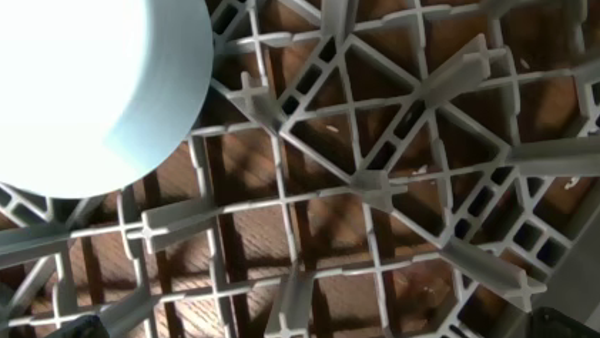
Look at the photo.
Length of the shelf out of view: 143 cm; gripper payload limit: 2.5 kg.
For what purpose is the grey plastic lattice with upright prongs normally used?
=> It is normally used to hold dishes while they drain and dry.
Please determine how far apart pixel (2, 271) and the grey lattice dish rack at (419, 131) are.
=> Approx. 0.219 meters
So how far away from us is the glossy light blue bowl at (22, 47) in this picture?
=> Approx. 0.144 meters
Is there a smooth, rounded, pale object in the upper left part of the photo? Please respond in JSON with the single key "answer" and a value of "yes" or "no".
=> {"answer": "yes"}
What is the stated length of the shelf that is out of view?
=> The stated length of the shelf is 143 cm.
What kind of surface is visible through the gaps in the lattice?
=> A brown surface with a wood-like grain is visible through the gaps.
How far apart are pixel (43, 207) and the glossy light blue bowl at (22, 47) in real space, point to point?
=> Approx. 0.107 meters
